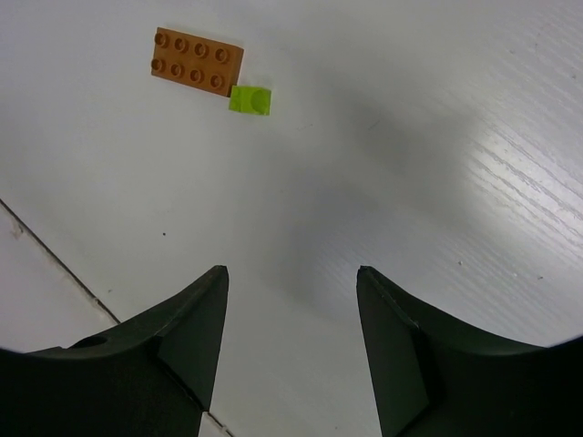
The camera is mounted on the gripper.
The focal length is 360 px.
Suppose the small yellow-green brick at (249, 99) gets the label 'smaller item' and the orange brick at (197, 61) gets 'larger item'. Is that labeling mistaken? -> No
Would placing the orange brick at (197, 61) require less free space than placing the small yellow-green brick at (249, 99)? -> No
